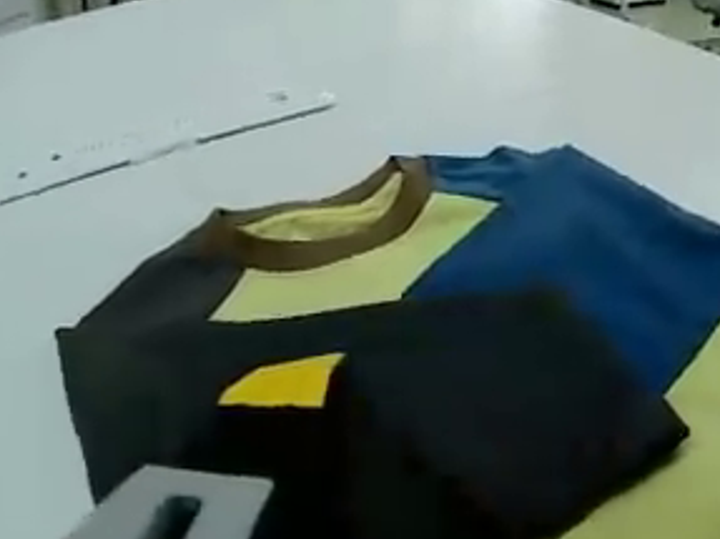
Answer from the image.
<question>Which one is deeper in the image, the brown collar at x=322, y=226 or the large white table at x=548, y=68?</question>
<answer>the large white table</answer>
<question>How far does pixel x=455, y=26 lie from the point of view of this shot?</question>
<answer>roughly 562 millimeters</answer>
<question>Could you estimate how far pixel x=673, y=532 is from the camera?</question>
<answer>roughly 138 millimeters</answer>
